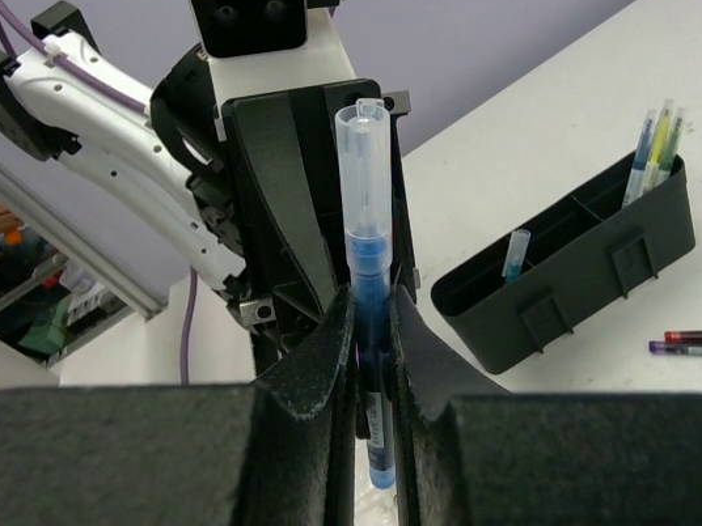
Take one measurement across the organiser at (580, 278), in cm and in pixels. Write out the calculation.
True size ≈ 22.4 cm
Edges: (460, 335), (685, 187)
Size in pixels = √((685 − 460)² + (335 − 187)²) = 269 px
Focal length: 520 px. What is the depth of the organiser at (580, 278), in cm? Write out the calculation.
Distance from the camera = focal length × true size ÷ size in pixels = 520 × 22.4 ÷ 269 = 43.3 cm
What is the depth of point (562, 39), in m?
0.86
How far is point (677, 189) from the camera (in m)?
0.42
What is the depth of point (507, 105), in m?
0.79
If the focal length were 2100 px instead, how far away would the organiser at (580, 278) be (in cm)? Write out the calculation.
Distance from the camera = focal length × true size ÷ size in pixels = 2100 × 22.4 ÷ 269 = 174.9 cm
